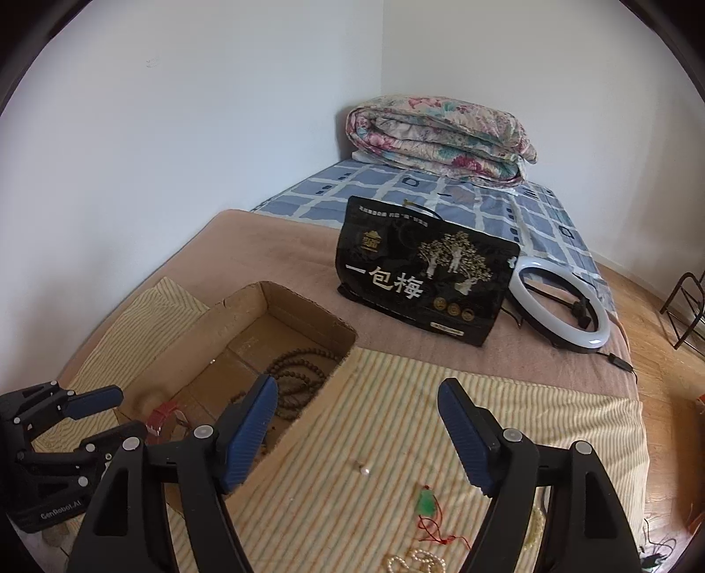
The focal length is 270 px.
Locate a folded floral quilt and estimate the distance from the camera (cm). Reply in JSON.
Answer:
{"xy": [441, 137], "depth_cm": 83.6}

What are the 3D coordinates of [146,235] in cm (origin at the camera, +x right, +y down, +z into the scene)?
(-42.6, -14.6, 42.1)

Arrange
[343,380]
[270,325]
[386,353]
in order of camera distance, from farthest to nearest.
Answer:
[270,325]
[386,353]
[343,380]

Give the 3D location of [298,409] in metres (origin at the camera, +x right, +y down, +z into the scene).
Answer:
(-0.061, 0.112, 0.274)

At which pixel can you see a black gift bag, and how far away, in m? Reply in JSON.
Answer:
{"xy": [423, 272], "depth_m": 0.343}

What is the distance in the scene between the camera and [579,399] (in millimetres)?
271

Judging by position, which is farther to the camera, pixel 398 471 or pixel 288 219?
pixel 288 219

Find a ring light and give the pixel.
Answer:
[560,303]

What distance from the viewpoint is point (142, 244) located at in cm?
41.7

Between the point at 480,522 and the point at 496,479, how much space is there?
0.743ft

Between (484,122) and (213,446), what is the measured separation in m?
1.06

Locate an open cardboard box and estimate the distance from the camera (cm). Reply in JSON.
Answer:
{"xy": [246, 303], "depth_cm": 34.1}

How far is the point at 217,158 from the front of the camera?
1.692 feet

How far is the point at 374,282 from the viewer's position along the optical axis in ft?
1.23

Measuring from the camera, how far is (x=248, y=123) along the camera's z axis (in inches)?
21.58

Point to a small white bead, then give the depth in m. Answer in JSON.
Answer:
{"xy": [364, 471], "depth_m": 0.233}

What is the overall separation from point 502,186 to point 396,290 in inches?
33.40

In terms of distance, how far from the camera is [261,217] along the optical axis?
0.58 m

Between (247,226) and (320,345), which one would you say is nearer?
(320,345)

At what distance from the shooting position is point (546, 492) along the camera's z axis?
0.19 meters

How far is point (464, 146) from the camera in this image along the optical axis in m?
0.81

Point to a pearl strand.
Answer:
(413, 562)

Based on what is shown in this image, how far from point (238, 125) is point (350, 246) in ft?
1.62
